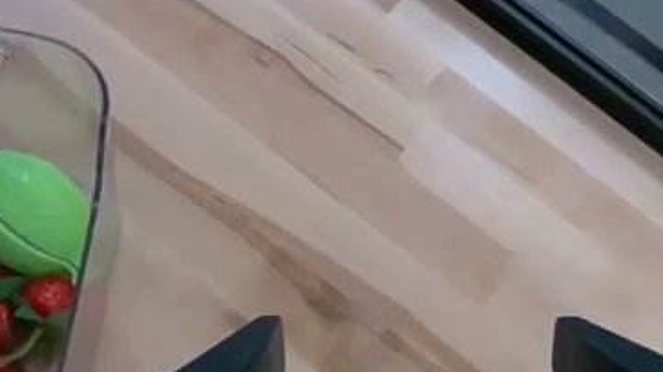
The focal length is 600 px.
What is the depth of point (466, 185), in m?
0.380
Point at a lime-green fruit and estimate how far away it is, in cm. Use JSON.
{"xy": [22, 205], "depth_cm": 26.8}
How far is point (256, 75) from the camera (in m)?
0.371
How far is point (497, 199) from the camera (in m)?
0.382
